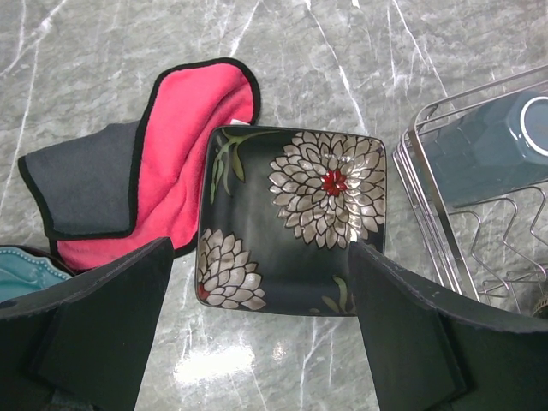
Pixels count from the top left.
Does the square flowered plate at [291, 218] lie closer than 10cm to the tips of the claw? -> Nope
